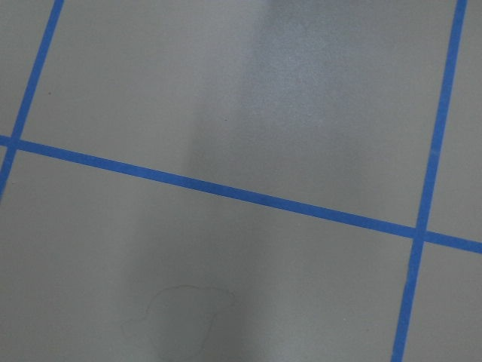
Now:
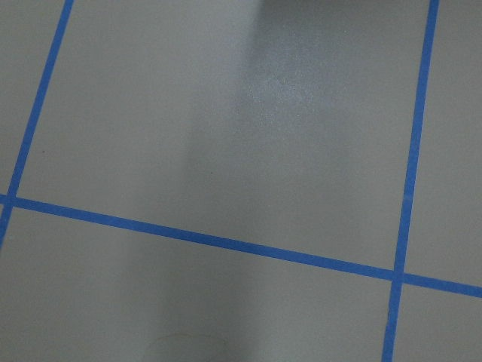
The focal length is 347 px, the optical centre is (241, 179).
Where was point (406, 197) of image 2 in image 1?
[432, 151]
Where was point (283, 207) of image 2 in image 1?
[300, 159]
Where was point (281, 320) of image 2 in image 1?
[294, 276]
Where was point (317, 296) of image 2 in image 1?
[333, 252]
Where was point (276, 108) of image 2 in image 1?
[296, 54]
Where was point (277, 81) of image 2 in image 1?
[298, 25]
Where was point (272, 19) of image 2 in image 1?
out of view
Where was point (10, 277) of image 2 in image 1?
[14, 221]
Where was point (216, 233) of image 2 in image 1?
[228, 183]
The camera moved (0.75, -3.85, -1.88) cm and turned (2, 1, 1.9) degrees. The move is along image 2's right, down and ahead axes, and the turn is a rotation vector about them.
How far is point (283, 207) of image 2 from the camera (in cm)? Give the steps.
In image 1: (300, 159)
Lens distortion: small
Without the rotation = (300, 159) rotated by (-2, -1, -1.9) degrees = (293, 169)
Disparity in y = 169 − 207 = -38 px
Pixels from centre = 169 − 179 = -10 px
Depth = (focal length × move down − pixels from centre × move ahead) / disparity = (347 × (-3.85) − (-10) × (-1.88)) / (-38) = (-1335.95 − 18.8) / (-38) = -1354.75 / (-38) = 35.7 cm
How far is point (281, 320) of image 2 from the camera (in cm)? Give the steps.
In image 1: (294, 276)
Lens distortion: small
Without the rotation = (294, 276) rotated by (-2, -1, -1.9) degrees = (292, 287)
Disparity in y = 287 − 320 = -33 px
Pixels from centre = 287 − 179 = 108 px
Depth = (focal length × move down − pixels from centre × move ahead) / disparity = (347 × (-3.85) − 108 × (-1.88)) / (-33) = (-1335.95 − (-203.04)) / (-33) = -1132.91 / (-33) = 34.3 cm
